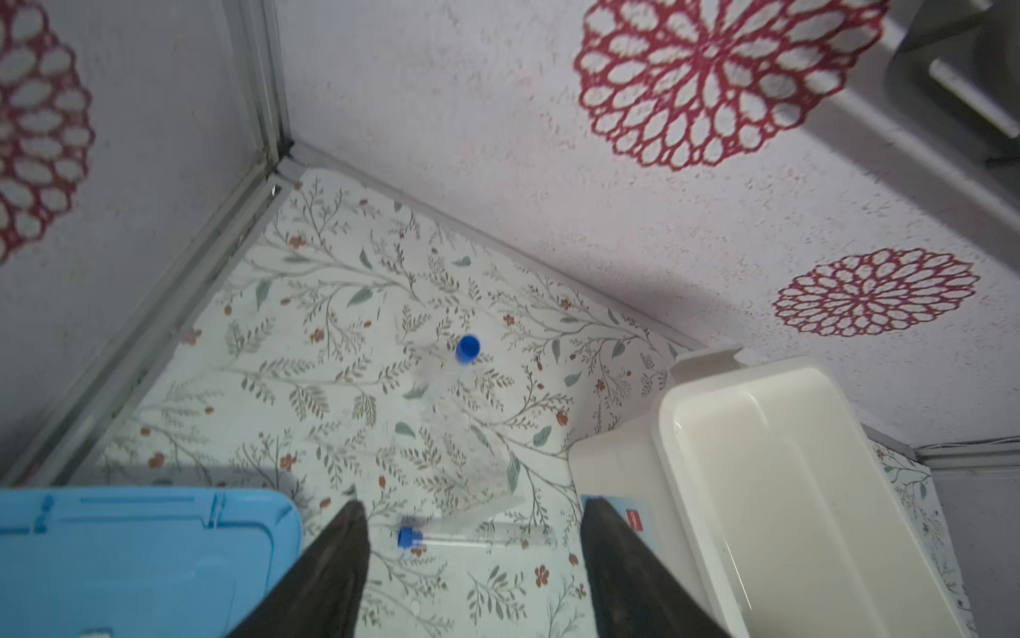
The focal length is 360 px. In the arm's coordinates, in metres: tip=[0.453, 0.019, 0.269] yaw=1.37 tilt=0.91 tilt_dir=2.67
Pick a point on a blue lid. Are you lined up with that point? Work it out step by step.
Blue lid: pixel (122, 561)
Going straight down, the gripper lands at: (381, 492)
Offset right in the picture ≈ -0.179 m
Offset up in the picture ≈ -0.040 m
Picture right, in the arm's axes = (cos(yaw), sin(yaw)) = (cos(1.37), sin(1.37)) = (0.199, 0.980)
Picture up, in the arm's axes = (-sin(yaw), cos(yaw)) = (-0.980, 0.199)
Move = offset right × picture right + offset up × picture up = -0.179 × (0.199, 0.980) + (-0.040) × (-0.980, 0.199) = (0.004, -0.183) m
Target = tip + move = (0.453, 0.019) + (0.004, -0.183) = (0.457, -0.164) m
Length of the move = √(0.004² + (-0.183)²) = 0.183 m
Lined up (within 0.02 m)? 0.183 ≥ 0.02, so no
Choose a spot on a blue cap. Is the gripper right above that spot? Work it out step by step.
Blue cap: pixel (469, 357)
Going straight down, the gripper lands at: (381, 492)
Offset right in the picture ≈ 0.034 m
Offset up in the picture ≈ 0.079 m
Picture right, in the arm's axes = (cos(yaw), sin(yaw)) = (cos(1.37), sin(1.37)) = (0.199, 0.980)
Picture up, in the arm's axes = (-sin(yaw), cos(yaw)) = (-0.980, 0.199)
Move = offset right × picture right + offset up × picture up = 0.034 × (0.199, 0.980) + 0.079 × (-0.980, 0.199) = (-0.071, 0.049) m
Target = tip + move = (0.453, 0.019) + (-0.071, 0.049) = (0.382, 0.068) m
Length of the move = √((-0.071)² + 0.049²) = 0.086 m
Lined up (within 0.02 m)? 0.086 ≥ 0.02, so no
